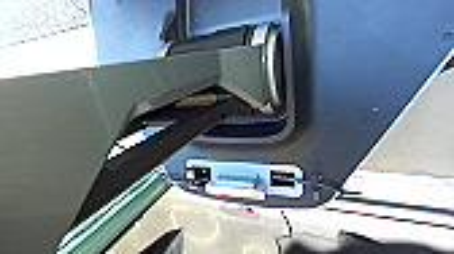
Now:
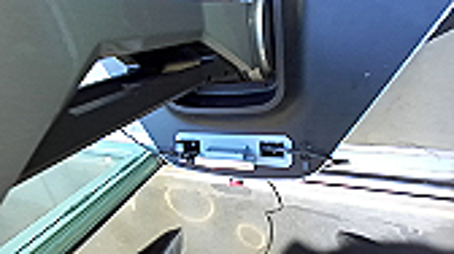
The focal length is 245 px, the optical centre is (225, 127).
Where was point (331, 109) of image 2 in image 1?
[341, 141]
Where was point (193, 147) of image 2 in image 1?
[203, 174]
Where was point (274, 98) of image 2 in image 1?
[285, 129]
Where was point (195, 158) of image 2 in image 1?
[206, 185]
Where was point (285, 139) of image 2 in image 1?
[295, 169]
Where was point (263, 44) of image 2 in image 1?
[274, 80]
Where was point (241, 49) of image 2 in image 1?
[254, 88]
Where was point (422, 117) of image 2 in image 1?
[433, 145]
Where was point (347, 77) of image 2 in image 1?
[356, 111]
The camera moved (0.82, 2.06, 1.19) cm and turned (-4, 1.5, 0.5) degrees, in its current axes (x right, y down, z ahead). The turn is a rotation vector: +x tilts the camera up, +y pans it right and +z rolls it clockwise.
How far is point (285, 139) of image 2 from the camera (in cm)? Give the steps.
Match in image 1: (295, 169)
Lens distortion: small
Without the rotation = (295, 169) rotated by (4, -1.5, -0.5) degrees = (288, 151)
Shift in y = 151 - 139 = 12 px
Pixels from centre = 151 - 127 = 24 px
Depth = (focal length · move down - pixels from centre · move ahead) / shift = (245 · 2.06 - 24 · 1.19) / 12 = (504.7 - 28.56) / 12 = 476.14 / 12 = 39.7 cm
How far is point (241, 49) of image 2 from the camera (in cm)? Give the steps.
Match in image 1: (254, 88)
Lens distortion: small
Without the rotation = (254, 88) rotated by (4, -1.5, -0.5) degrees = (247, 70)
Shift in y = 70 - 49 = 21 px
Pixels from centre = 70 - 127 = -57 px
Depth = (focal length · move down - pixels from centre · move ahead) / shift = (245 · 2.06 - (-57) · 1.19) / 21 = (504.7 - (-67.83)) / 21 = 572.53 / 21 = 27.3 cm
